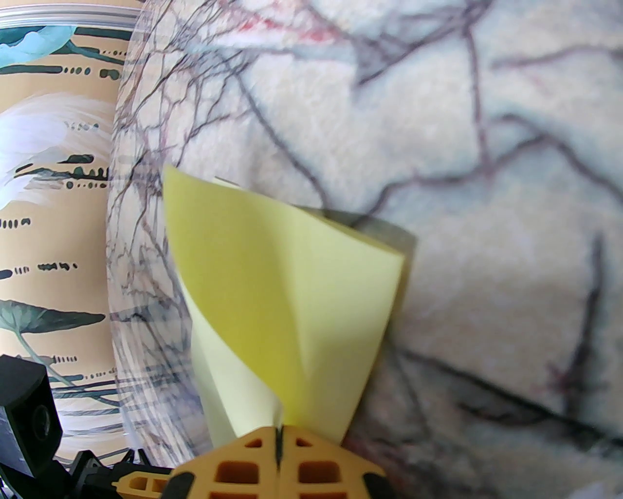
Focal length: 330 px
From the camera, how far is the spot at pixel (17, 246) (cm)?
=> 42.6 cm
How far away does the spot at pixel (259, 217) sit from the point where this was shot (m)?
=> 0.106 m
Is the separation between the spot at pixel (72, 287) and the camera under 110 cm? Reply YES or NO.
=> YES
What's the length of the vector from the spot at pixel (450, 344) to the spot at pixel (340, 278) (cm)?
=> 3.2 cm
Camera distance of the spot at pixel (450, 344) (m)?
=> 0.056 m
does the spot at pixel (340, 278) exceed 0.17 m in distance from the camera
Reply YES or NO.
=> NO
